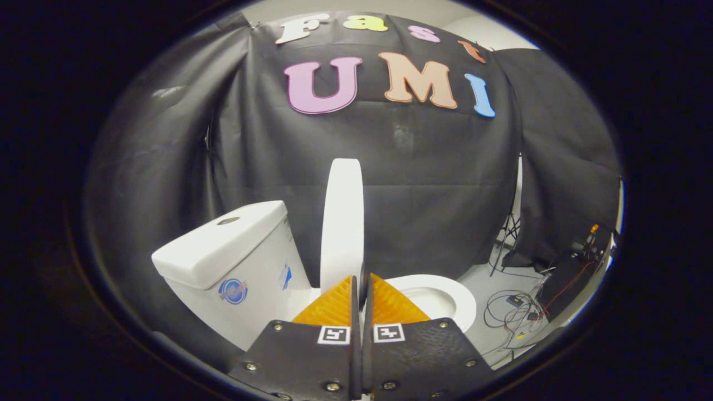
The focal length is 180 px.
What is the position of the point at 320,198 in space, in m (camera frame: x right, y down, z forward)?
(-0.162, -0.043, 0.721)

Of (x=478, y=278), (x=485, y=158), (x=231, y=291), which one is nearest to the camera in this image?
(x=231, y=291)

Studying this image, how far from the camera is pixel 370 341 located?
6.0 cm

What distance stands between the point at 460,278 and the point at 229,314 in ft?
4.140

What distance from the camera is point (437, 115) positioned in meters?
0.654

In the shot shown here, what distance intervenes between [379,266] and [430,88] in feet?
3.189

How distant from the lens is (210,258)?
0.475 ft

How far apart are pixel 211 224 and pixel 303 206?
0.471m

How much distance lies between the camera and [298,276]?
442mm

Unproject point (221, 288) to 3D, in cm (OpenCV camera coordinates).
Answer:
(-16.2, 10.8, 14.5)

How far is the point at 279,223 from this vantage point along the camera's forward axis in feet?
1.258

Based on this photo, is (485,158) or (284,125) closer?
(284,125)

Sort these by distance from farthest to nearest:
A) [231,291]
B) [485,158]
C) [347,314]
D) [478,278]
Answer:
[478,278] > [485,158] > [231,291] > [347,314]

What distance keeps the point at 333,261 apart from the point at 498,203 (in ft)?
3.327

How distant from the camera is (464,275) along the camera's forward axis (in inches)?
40.49

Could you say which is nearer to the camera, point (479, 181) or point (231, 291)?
point (231, 291)

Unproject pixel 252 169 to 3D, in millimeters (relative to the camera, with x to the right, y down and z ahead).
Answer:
(-438, -177, 633)

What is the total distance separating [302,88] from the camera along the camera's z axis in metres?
0.576

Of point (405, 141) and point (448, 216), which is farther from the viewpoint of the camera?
point (448, 216)

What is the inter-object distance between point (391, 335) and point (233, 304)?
210 millimetres

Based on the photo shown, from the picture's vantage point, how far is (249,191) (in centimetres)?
65.0

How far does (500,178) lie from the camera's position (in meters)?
0.745

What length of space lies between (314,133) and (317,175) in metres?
0.197
